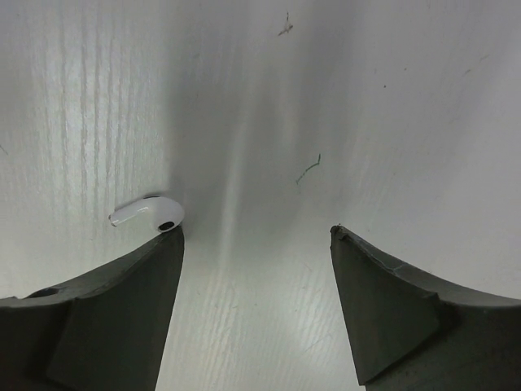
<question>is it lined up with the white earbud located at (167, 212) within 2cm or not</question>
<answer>No</answer>
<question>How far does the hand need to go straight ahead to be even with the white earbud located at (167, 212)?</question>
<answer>0.6cm</answer>
